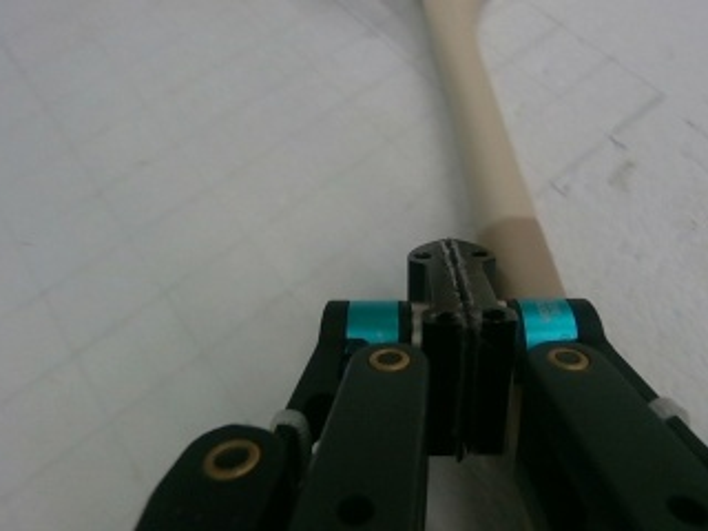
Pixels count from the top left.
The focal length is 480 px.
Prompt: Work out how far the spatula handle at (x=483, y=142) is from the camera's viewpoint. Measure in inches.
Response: 5.1

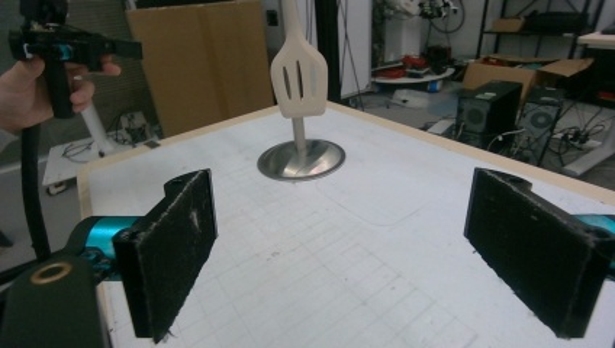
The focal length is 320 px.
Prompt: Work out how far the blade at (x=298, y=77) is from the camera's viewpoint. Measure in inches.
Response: 18.2

